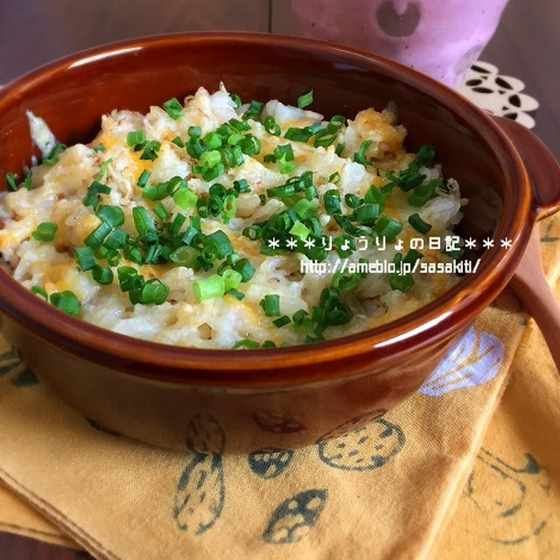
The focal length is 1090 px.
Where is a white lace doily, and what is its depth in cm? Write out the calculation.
Pixel: (498, 94)
Endpoints: (466, 73), (534, 119)
Span in the image = √((534 - 466)² + (119 - 73)²) = 82 px
Actual span ≈ 3.1 cm
Distance from the camera = focal length × actual span / span in the image = 1090 × 3.1 / 82 = 41.2 cm
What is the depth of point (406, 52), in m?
0.383
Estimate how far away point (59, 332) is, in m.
0.266
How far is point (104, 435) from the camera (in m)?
0.298
